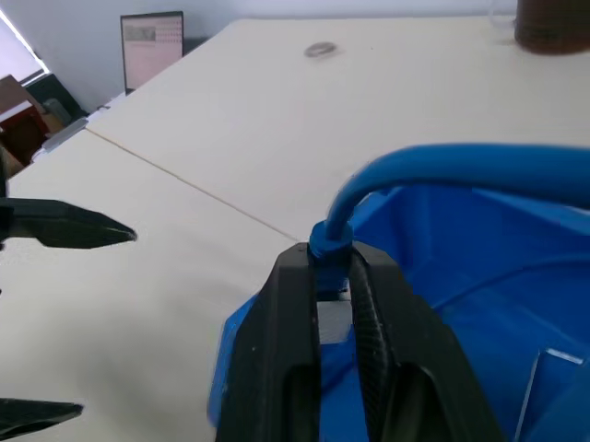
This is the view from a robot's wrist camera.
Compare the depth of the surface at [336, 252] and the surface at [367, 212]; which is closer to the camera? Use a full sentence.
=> Looking at the surface at [336, 252] and the surface at [367, 212], what sits nearer the lens is the surface at [336, 252].
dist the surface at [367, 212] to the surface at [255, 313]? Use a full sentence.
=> The vector from the surface at [367, 212] to the surface at [255, 313] has a length of 13.6 cm.
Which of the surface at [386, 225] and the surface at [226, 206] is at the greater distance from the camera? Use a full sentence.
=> Of the surface at [386, 225] and the surface at [226, 206], the one sitting further away is the surface at [226, 206].
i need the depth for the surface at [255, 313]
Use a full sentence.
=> The camera sees the surface at [255, 313] at a depth of 6.9 cm.
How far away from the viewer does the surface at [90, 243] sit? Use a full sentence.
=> From the lens, the surface at [90, 243] is about 19.3 cm away.
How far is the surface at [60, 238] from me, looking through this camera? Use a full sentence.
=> The picture puts the surface at [60, 238] at a depth of 18.6 cm.
